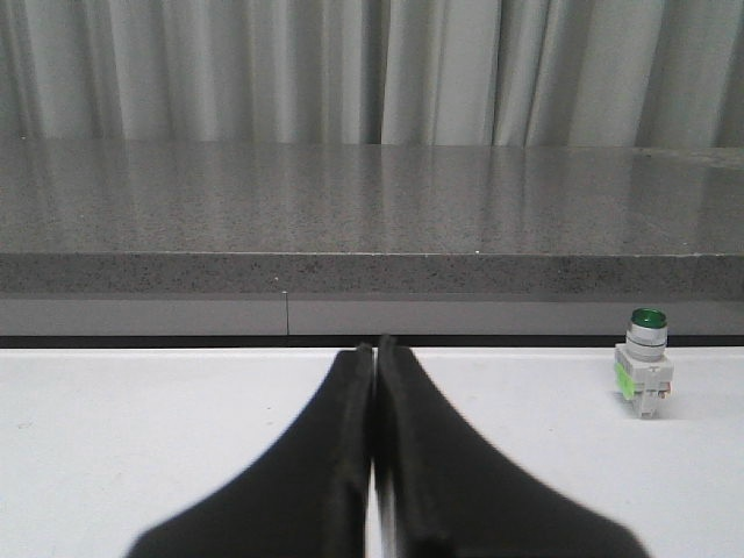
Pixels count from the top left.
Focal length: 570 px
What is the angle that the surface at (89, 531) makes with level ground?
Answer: 0 degrees
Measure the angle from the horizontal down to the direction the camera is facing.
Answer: 22 degrees
